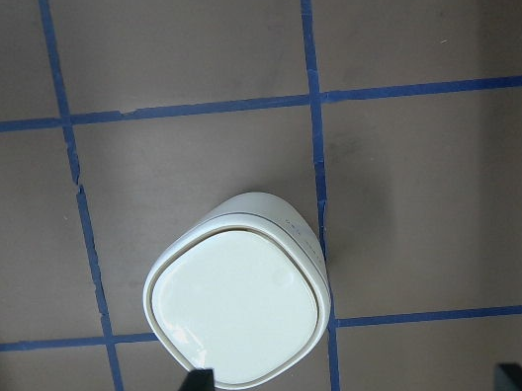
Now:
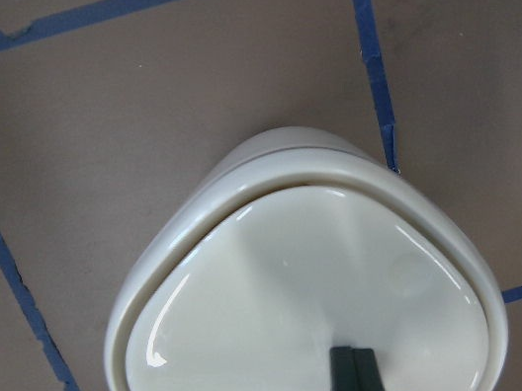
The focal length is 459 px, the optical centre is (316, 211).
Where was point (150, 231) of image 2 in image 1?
[174, 234]
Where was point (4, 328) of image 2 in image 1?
[76, 273]
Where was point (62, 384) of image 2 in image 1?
[100, 315]
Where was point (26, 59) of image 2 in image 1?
[128, 128]
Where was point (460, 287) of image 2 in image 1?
[303, 289]
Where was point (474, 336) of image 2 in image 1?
[309, 314]
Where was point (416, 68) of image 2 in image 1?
[343, 172]
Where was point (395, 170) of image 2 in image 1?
[323, 227]
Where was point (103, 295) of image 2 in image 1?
[138, 266]
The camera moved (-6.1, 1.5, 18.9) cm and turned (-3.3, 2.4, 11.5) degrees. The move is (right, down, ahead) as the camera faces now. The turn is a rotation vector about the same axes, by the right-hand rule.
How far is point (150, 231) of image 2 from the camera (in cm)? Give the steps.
Match in image 1: (174, 234)
Lens distortion: small
Without the rotation = (174, 234) rotated by (3.3, -2.4, -11.5) degrees = (158, 238)
Disparity in x = 158 − 150 = 8 px, too small to triangulate
Estimated depth ≈ 28.0 cm
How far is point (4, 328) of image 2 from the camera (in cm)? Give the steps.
Match in image 1: (76, 273)
Lens distortion: small
Without the rotation = (76, 273) rotated by (3.3, -2.4, -11.5) degrees = (68, 297)
Disparity in x = 68 − 4 = 64 px
Pixels from centre = 68 − 316 = -248 px
Depth = (focal length × move right − pixels from centre × move ahead) / disparity = (459 × (-6.1) − (-248) × 18.9) / 64 = (-2799.9 − (-4687.2)) / 64 = 1887.3 / 64 = 29.5 cm
